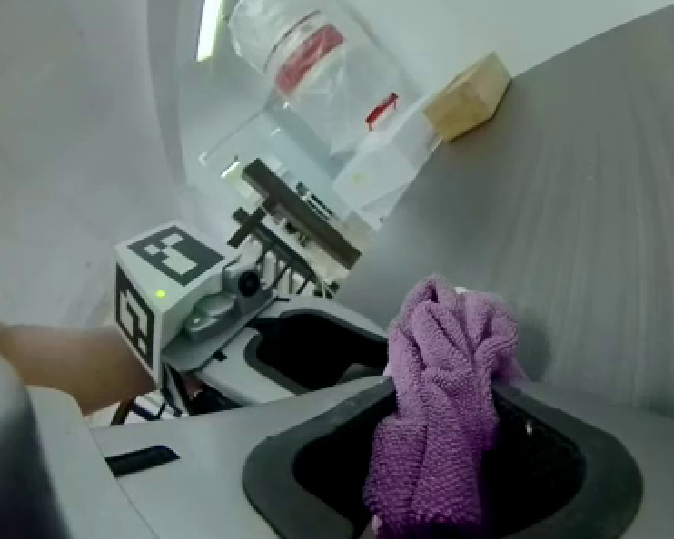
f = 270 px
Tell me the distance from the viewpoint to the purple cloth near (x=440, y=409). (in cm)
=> 8.0
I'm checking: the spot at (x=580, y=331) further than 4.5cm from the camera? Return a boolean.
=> true
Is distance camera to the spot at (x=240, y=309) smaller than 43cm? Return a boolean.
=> true
